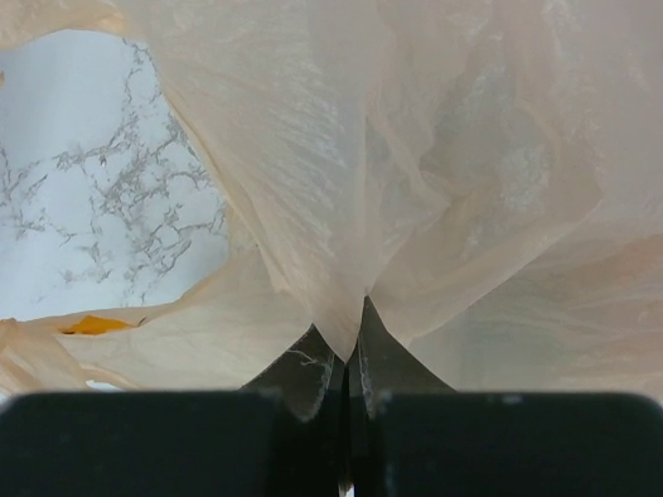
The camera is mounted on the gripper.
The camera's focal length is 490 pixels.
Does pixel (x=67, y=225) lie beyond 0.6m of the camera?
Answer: no
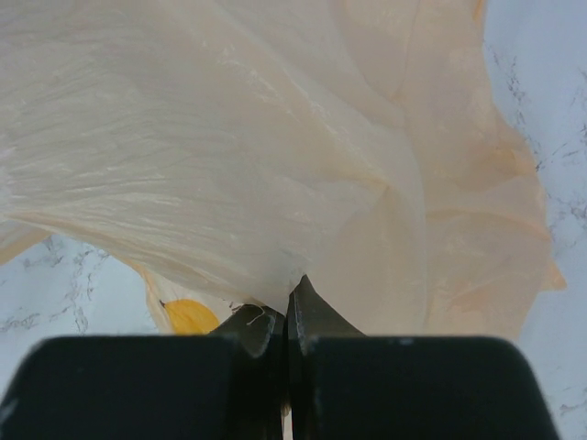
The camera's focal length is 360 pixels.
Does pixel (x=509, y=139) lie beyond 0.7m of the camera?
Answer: no
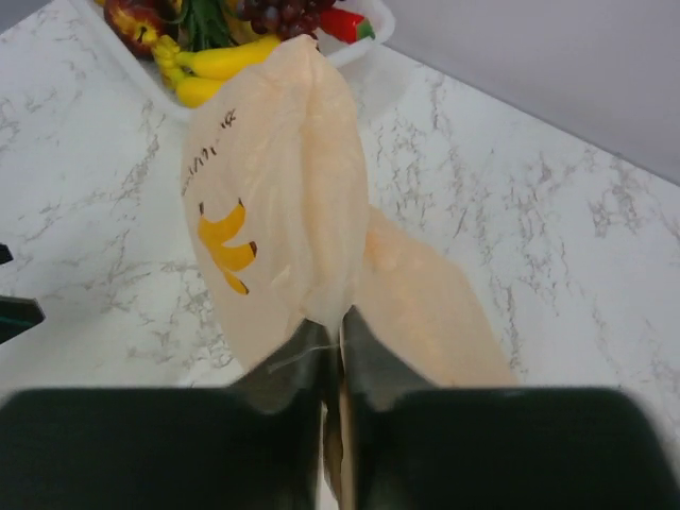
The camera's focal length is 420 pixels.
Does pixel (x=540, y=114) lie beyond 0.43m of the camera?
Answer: yes
